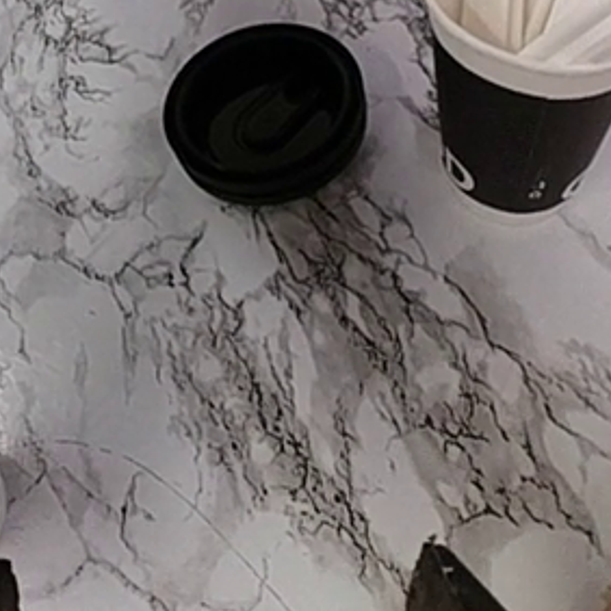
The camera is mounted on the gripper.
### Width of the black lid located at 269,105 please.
around 8.9 centimetres

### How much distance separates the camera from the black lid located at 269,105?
around 34.1 centimetres

